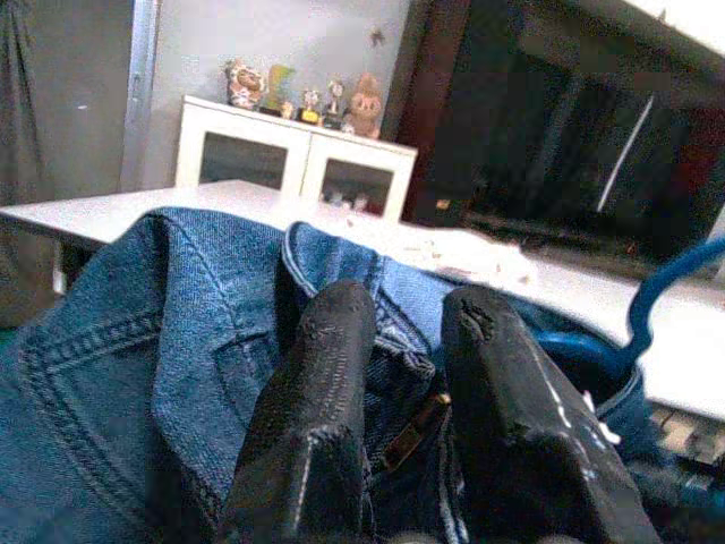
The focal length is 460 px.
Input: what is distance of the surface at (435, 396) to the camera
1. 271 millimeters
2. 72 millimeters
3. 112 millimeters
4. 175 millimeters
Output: 3
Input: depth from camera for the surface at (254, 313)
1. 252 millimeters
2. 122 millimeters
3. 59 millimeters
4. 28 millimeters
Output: 2
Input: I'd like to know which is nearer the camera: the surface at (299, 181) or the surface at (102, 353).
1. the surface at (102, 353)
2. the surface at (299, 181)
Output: 1
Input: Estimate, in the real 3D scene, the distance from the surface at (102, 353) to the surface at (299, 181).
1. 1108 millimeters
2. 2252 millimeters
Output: 1
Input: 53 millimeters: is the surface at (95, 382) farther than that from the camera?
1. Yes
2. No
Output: 1
